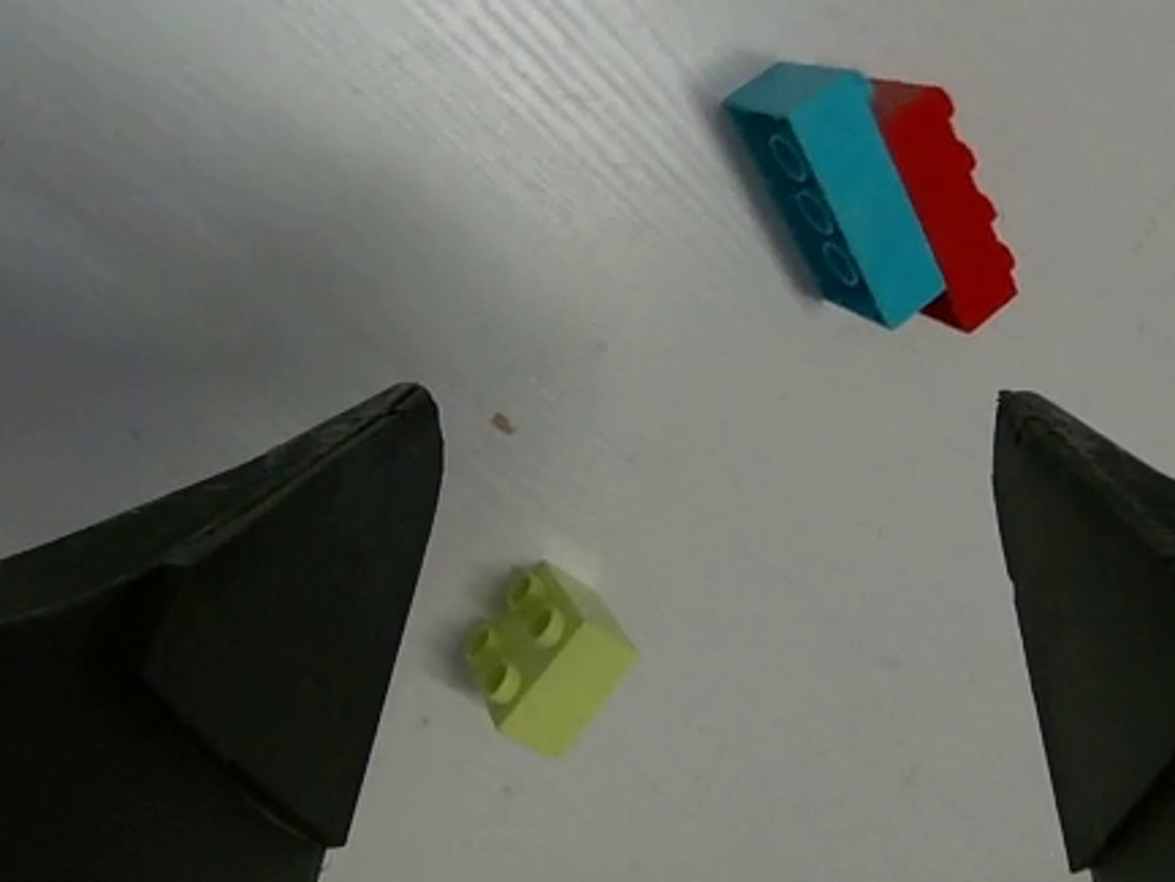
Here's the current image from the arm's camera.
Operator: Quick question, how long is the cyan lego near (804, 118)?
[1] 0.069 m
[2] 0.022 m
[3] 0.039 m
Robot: 1
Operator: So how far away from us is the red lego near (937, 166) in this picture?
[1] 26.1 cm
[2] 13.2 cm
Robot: 1
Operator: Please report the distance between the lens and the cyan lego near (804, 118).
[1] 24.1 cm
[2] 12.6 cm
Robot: 1
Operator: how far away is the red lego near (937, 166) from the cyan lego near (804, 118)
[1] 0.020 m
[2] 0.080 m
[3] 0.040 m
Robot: 3
